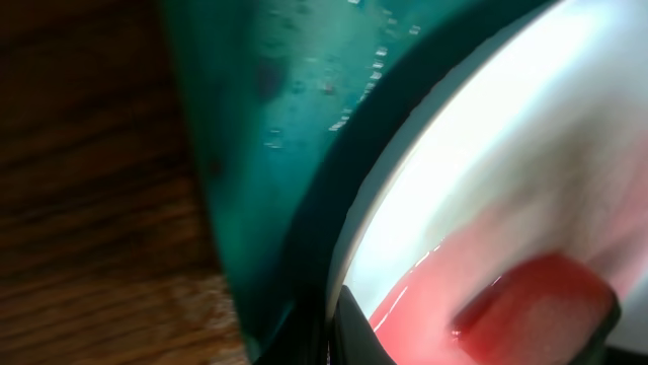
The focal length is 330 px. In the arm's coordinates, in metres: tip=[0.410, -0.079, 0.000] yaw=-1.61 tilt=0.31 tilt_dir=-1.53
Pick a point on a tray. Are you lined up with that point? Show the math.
Tray: at (273, 122)
Where the gripper would land: (317, 286)
Offset right in the image ≈ -0.011 m
Offset up in the image ≈ 0.052 m
Image right, in the arm's axes = (cos(yaw), sin(yaw)) = (cos(-1.61), sin(-1.61)) = (-0.039, -0.999)
Image up, in the arm's axes = (-sin(yaw), cos(yaw)) = (0.999, -0.039)
Move = offset right · image right + offset up · image up = -0.011 · (-0.039, -0.999) + 0.052 · (0.999, -0.039) = (0.052, 0.009) m
Goal = tip + move = (0.410, -0.079) + (0.052, 0.009) = (0.462, -0.070) m
Length of the move = √(0.052² + 0.009²) = 0.053 m
Lined up (within 0.02 m)? 0.053 ≥ 0.02, so no
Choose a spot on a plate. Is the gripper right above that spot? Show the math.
Plate: at (506, 152)
Where the gripper would land: (317, 286)
Offset right in the image ≈ 0.058 m
Offset up in the image ≈ 0.038 m
Image right, in the arm's axes = (cos(yaw), sin(yaw)) = (cos(-1.61), sin(-1.61)) = (-0.039, -0.999)
Image up, in the arm's axes = (-sin(yaw), cos(yaw)) = (0.999, -0.039)
Move = offset right · image right + offset up · image up = 0.058 · (-0.039, -0.999) + 0.038 · (0.999, -0.039) = (0.036, -0.059) m
Goal = tip + move = (0.410, -0.079) + (0.036, -0.059) = (0.446, -0.138) m
Length of the move = √(0.036² + (-0.059)²) = 0.069 m
Lined up (within 0.02 m)? 0.069 ≥ 0.02, so no
